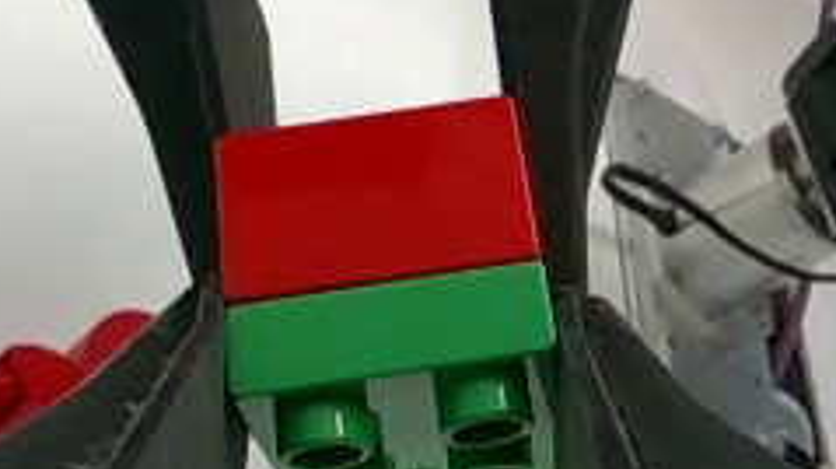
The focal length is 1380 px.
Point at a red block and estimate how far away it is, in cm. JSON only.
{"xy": [421, 190], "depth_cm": 13.9}
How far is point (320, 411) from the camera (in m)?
0.132
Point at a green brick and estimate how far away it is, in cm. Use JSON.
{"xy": [452, 320], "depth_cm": 13.2}
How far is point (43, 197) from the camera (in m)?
0.447
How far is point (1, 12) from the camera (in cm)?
47.7
